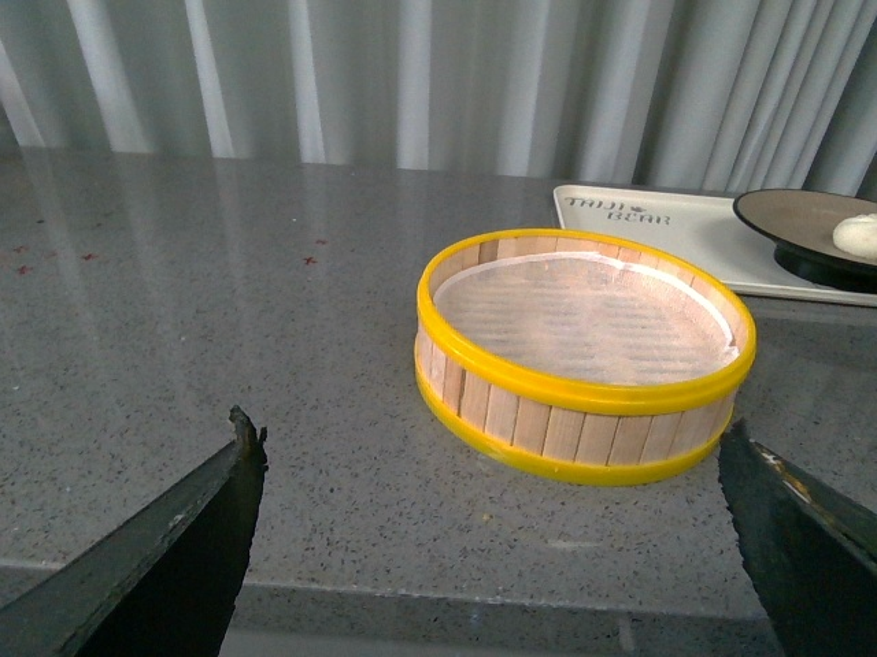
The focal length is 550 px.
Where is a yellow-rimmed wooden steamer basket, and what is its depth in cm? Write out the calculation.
Location: (607, 430)
Endpoints: (420, 321), (736, 391)
Apparent size = √((736 − 420)² + (391 − 321)²) = 324 px
Actual size ≈ 18.0 cm
Depth = focal length × actual size ÷ apparent size = 550 × 18.0 ÷ 324 = 30.6 cm
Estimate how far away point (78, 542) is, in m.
0.26
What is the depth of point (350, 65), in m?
0.74
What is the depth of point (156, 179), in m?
0.71
